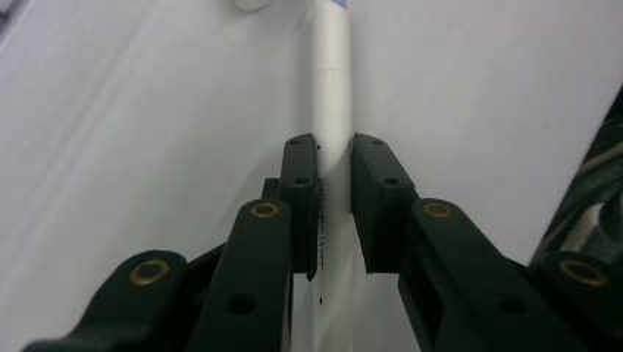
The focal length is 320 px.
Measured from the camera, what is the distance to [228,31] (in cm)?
11.7

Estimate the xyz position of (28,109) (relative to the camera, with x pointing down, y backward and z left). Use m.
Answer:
(-0.024, -0.114, 0.101)

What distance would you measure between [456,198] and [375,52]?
6.2cm

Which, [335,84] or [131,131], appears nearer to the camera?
[335,84]

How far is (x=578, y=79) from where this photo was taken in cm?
12.0

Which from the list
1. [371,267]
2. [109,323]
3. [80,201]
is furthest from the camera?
[80,201]

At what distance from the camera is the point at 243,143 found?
115 millimetres

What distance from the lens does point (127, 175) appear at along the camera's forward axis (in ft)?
0.37

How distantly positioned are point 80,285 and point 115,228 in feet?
0.08

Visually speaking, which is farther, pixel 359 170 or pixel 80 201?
pixel 80 201

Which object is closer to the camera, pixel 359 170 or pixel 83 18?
pixel 359 170

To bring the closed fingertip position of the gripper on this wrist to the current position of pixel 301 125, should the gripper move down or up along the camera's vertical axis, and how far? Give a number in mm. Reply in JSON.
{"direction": "up", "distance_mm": 25}

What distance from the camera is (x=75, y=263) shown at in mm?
111

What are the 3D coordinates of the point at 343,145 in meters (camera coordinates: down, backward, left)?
(-0.008, -0.091, -0.009)

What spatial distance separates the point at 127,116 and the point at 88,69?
0.02m

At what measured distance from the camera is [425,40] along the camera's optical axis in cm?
11.9

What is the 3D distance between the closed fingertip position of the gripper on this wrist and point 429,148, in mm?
37

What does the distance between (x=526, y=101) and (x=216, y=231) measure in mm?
124

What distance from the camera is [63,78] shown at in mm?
115

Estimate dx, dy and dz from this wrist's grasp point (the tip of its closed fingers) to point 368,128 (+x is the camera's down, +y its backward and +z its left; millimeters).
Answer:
(-24, -4, -11)

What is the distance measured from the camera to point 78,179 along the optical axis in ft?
0.37

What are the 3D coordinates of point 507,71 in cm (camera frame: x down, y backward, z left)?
(-3.9, -11.9, -7.5)

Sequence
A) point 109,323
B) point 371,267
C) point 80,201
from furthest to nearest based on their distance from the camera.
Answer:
point 80,201
point 371,267
point 109,323

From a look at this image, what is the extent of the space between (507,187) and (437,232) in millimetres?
69

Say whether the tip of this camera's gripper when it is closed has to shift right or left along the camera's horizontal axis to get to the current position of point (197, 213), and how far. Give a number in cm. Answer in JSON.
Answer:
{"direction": "left", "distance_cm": 5.1}

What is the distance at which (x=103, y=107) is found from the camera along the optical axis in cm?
11.4

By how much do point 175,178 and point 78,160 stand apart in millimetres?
35
